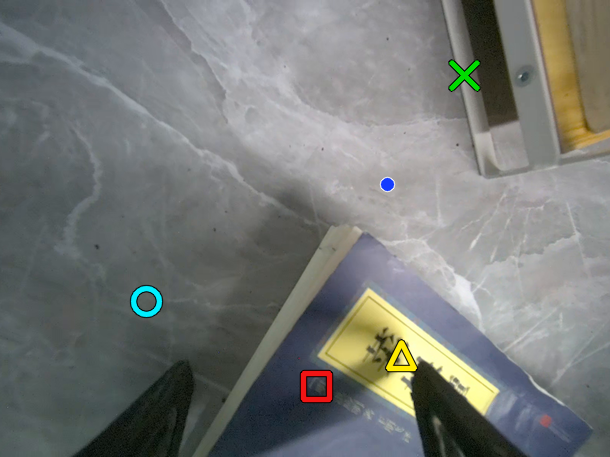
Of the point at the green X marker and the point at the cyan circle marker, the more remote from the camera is the point at the green X marker.
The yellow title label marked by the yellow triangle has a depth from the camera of 10.4 centimeters.
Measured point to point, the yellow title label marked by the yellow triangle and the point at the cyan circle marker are 10.1 centimeters apart.
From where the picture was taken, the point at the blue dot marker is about 12.6 centimeters away.
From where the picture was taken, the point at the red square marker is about 9.6 centimeters away.
